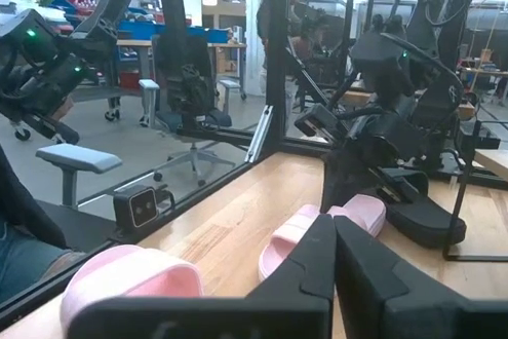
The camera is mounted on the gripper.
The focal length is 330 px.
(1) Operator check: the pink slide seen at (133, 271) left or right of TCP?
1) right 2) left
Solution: 2)
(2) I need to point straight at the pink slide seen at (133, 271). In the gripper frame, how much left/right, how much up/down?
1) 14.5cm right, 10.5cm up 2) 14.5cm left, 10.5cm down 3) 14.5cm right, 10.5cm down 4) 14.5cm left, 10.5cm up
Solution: 2)
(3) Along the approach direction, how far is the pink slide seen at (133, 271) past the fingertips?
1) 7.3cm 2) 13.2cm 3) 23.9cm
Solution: 2)
